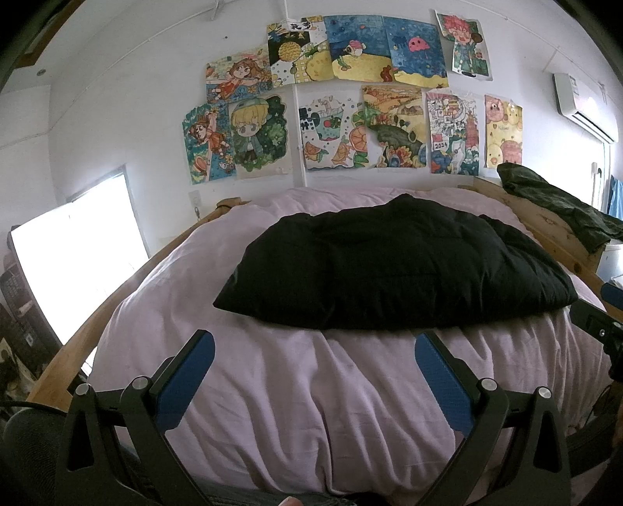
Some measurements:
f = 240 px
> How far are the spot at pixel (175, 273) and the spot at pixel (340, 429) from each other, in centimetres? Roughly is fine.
Estimated: 36 centimetres.
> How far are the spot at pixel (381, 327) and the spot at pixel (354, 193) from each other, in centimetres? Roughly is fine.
Estimated: 69 centimetres.
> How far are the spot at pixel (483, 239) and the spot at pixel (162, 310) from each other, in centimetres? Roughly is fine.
Estimated: 48 centimetres.
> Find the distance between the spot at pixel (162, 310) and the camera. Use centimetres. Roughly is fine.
Its depth is about 31 centimetres.
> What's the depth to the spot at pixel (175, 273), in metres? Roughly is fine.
Around 0.37 metres.
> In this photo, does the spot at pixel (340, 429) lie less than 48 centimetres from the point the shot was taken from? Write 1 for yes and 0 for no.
1
